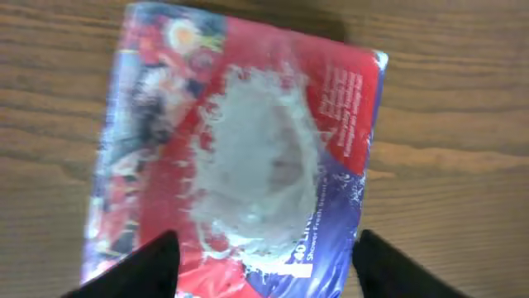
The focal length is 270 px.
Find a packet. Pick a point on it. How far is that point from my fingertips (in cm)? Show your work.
Where the fingertips would meet: at (264, 244), depth ≈ 9.5 cm
Packet: at (247, 157), depth ≈ 10.9 cm
Ahead = object depth − fingertip depth = 10.9 − 9.5 = 1.4 cm
Right of the fingertips ≈ -0.7 cm
Down from the fingertips ≈ -3.0 cm
Total distance = √(ahead² + right² + down²) = √(1.4² + (-0.7)² + (-3.0)²) = 3.4 cm
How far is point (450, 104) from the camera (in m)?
0.19
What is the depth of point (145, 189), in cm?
10.3
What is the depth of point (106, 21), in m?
0.15
